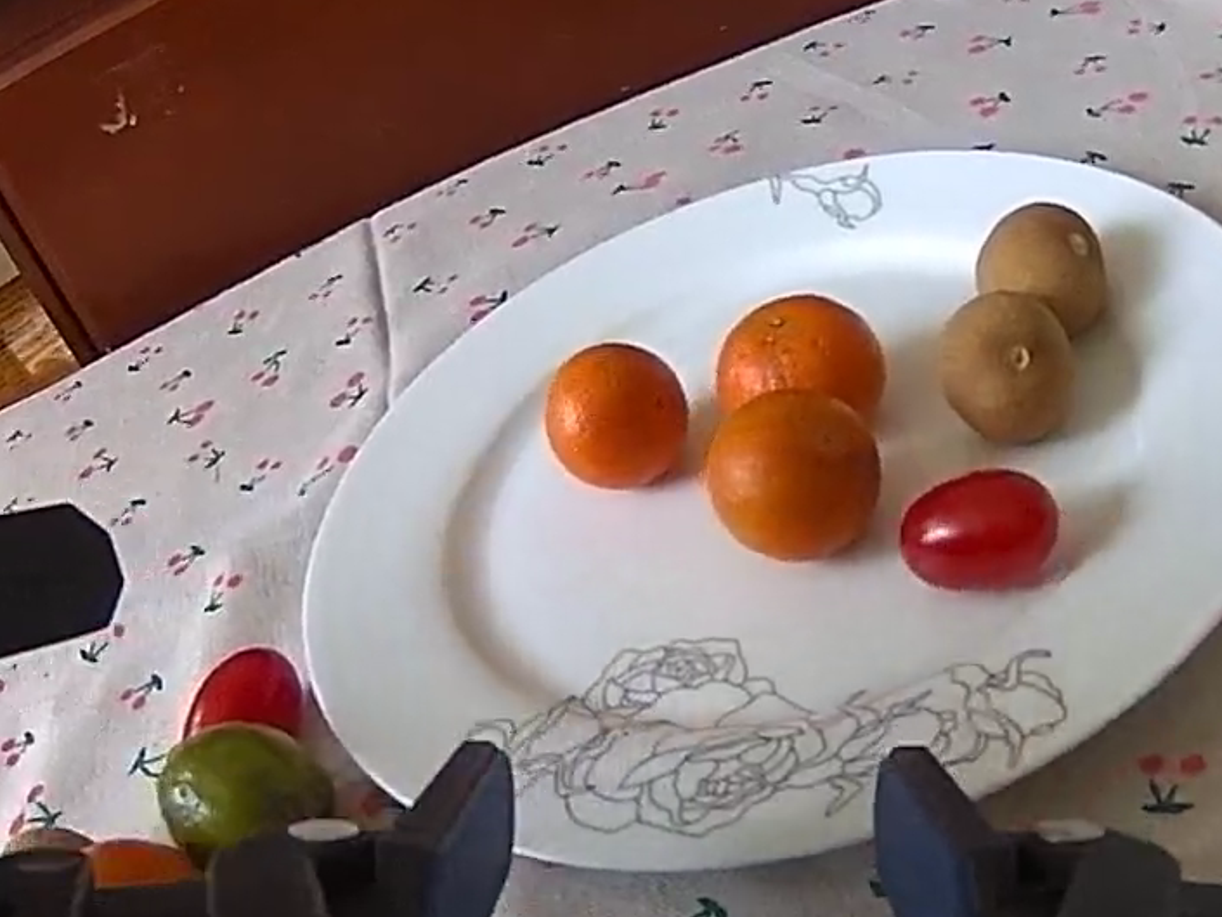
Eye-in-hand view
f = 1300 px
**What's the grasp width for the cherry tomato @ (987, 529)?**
1.0 in

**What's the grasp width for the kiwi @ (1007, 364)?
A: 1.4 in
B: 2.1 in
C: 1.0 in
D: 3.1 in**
C

